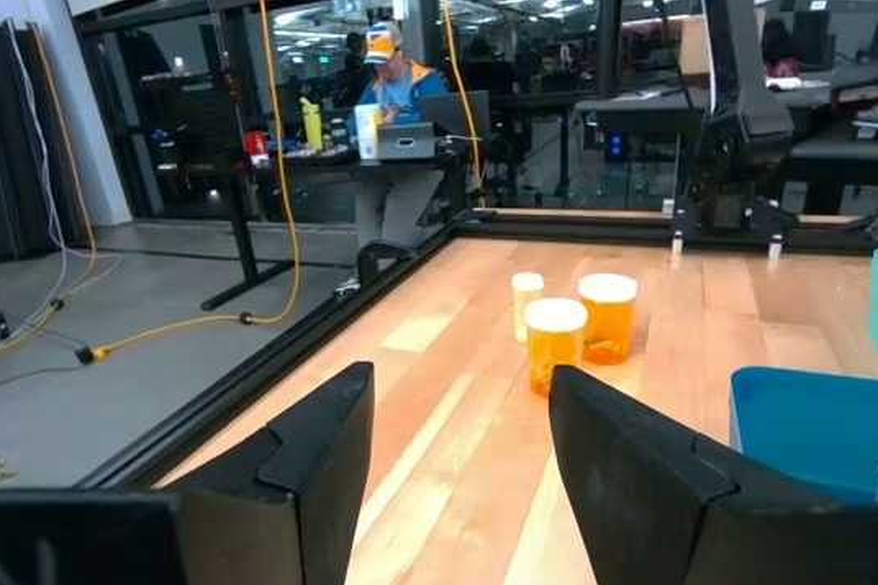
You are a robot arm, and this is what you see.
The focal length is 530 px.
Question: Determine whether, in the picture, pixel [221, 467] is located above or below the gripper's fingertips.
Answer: Below

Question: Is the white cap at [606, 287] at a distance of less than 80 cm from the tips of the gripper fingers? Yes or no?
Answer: Yes

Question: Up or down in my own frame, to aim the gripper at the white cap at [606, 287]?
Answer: Down

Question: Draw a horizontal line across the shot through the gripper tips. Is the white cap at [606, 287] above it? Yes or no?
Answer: Yes

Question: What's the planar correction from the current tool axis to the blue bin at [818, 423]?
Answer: Right: 21.3 cm, down: 11.0 cm

